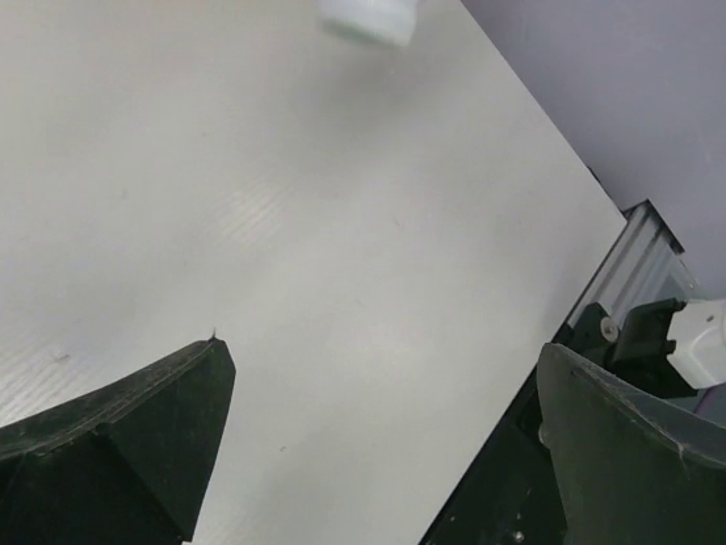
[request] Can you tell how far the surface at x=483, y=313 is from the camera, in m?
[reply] 0.576 m from the camera.
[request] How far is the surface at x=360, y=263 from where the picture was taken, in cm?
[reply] I'd say 52.5 cm.
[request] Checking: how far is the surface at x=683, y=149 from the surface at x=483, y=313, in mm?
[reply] Best guess: 365 mm.
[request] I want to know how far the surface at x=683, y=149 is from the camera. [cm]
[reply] Maybe 69.7 cm.
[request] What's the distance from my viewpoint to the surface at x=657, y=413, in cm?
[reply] That's 9.1 cm.
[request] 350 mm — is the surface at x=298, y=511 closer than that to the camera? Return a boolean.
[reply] false
